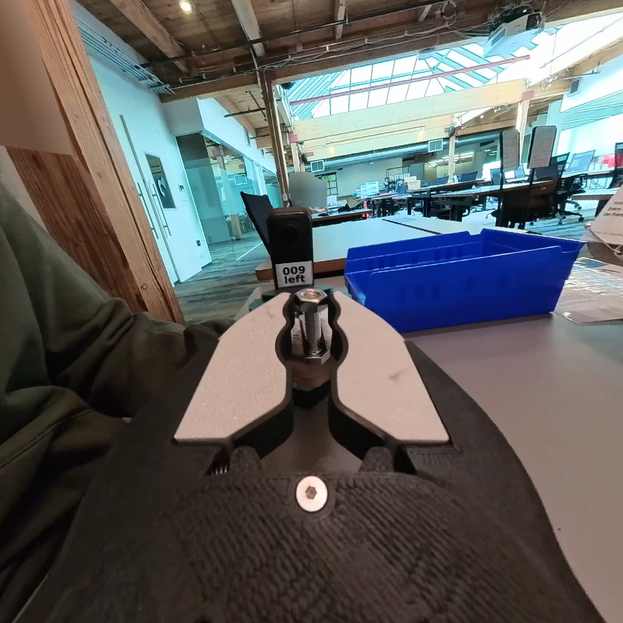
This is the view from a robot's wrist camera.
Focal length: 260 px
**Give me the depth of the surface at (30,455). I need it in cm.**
about 20.8 cm

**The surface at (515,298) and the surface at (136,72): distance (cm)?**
about 543.2 cm

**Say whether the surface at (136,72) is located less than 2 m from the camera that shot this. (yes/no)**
no

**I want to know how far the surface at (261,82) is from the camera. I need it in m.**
about 4.279 m

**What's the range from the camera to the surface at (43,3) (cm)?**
about 55.9 cm

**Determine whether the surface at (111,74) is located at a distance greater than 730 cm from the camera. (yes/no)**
no

